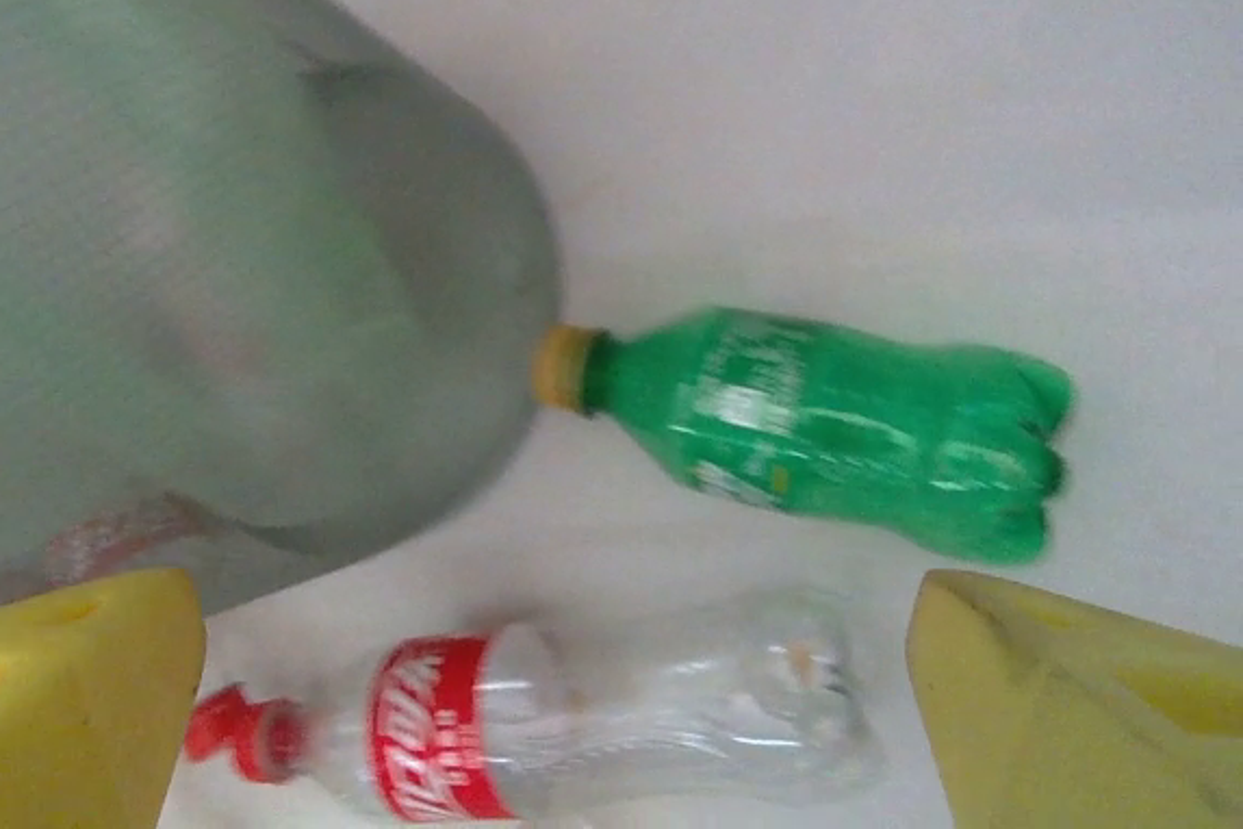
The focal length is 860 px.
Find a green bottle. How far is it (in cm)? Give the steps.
Pixel: (842, 428)
Opposite edges: (539, 380), (1063, 467)
Size in pixels = √((1063 - 539)² + (467 - 380)²) = 531 px
Actual size ≈ 15.8 cm
Distance = focal length · actual size / size in pixels = 860 · 15.8 / 531 = 25.6 cm
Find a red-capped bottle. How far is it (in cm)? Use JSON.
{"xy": [573, 721], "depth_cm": 28.4}
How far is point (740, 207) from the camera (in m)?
0.316
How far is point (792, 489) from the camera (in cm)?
24.8
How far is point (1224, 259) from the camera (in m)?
0.251
